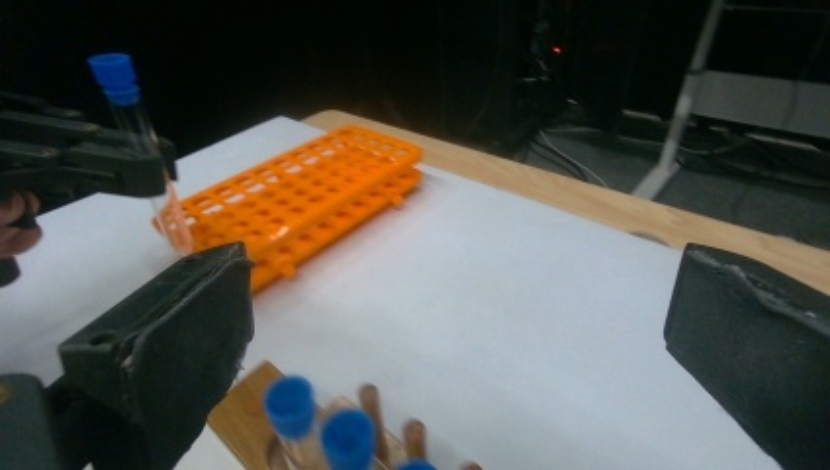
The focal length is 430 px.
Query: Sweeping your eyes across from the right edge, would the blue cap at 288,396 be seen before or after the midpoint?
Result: after
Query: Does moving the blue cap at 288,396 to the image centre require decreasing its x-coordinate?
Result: no
